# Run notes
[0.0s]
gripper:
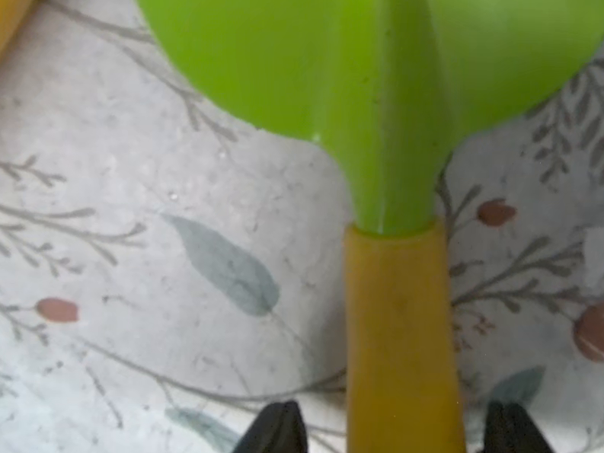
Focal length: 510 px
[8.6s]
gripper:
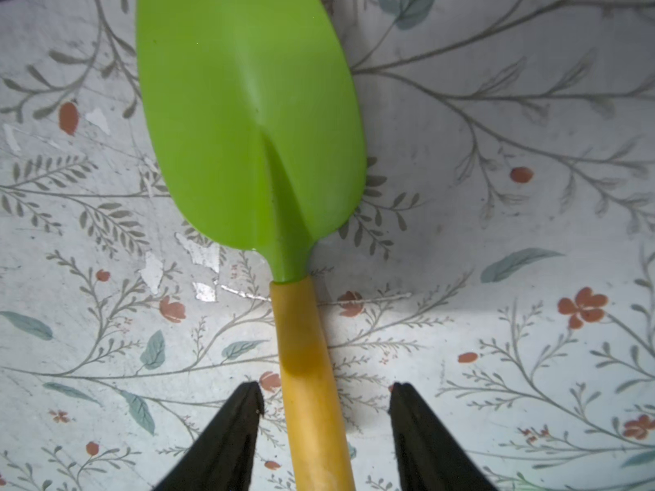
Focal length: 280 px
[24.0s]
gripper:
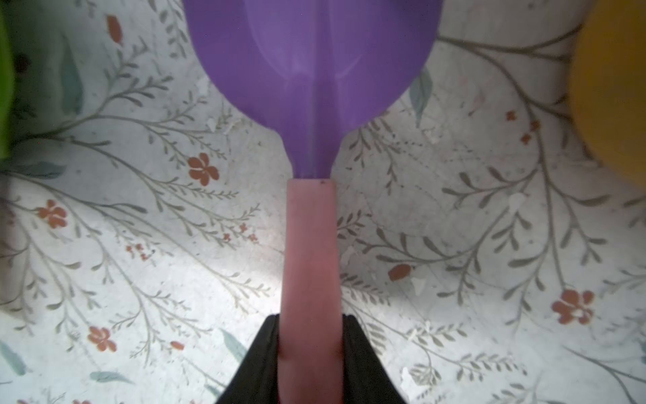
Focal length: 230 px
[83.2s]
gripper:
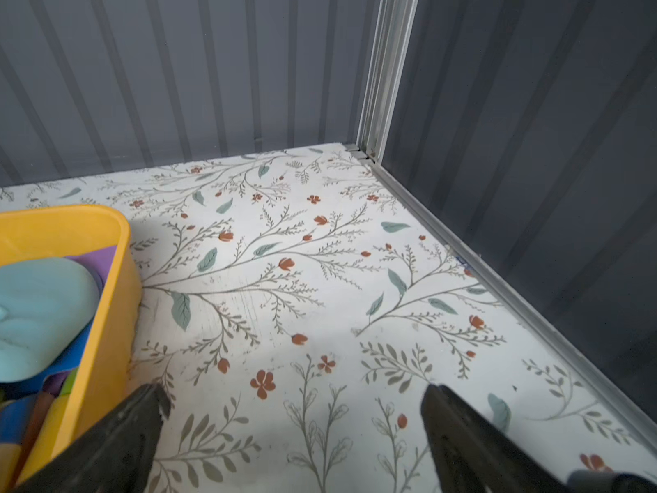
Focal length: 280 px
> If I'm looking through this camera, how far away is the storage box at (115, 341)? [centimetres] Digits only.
15.3
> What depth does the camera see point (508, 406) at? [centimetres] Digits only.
20.3
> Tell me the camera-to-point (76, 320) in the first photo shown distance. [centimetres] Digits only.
11.7
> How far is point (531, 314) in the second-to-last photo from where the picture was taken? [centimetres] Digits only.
10.7
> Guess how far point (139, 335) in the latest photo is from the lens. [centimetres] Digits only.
19.6
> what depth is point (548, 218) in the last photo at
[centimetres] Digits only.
26.4
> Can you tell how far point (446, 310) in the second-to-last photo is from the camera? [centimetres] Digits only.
11.1
